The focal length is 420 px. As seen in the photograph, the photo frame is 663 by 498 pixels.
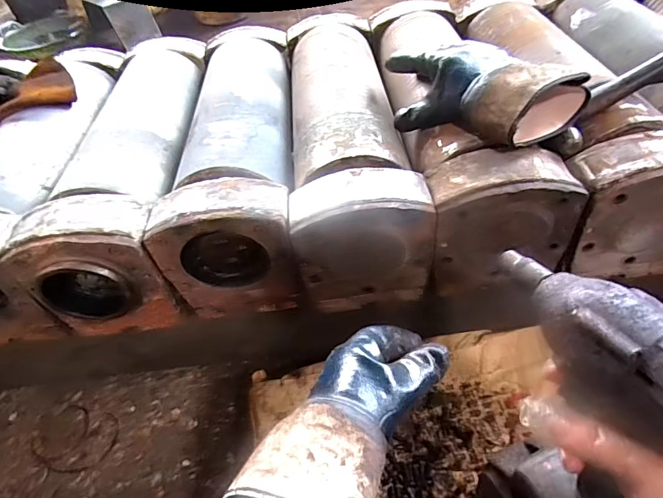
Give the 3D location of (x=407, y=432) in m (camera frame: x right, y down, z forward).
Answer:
(0.134, 0.322, 0.743)

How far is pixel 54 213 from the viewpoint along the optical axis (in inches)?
18.61

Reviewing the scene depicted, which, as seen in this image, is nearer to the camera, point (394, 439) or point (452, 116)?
point (452, 116)

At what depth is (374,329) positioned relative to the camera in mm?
393

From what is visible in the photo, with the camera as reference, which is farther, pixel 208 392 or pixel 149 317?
pixel 208 392

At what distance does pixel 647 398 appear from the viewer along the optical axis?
0.217 meters

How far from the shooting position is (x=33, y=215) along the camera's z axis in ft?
1.599

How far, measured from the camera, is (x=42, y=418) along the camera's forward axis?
81.3cm

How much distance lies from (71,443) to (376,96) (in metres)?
0.824

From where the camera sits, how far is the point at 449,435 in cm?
75.0

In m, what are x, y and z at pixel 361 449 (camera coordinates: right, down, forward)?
(0.020, 0.135, 0.284)

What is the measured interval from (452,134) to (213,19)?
7.046 feet

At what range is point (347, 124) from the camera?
0.534m

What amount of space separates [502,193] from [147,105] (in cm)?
58.0

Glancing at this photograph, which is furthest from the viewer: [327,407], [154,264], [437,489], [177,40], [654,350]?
[177,40]

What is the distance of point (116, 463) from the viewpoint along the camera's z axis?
0.763 metres

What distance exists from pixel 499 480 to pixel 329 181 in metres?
0.327

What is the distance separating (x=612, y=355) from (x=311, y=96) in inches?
20.30

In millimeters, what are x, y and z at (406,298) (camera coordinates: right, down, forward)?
(99, 65, 558)

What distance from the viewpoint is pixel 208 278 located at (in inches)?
21.59

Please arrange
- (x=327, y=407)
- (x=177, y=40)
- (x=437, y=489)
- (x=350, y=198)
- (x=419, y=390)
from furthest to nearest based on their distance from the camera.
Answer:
1. (x=177, y=40)
2. (x=437, y=489)
3. (x=350, y=198)
4. (x=419, y=390)
5. (x=327, y=407)

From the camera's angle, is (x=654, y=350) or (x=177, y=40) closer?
(x=654, y=350)

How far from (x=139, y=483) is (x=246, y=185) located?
59.8 cm
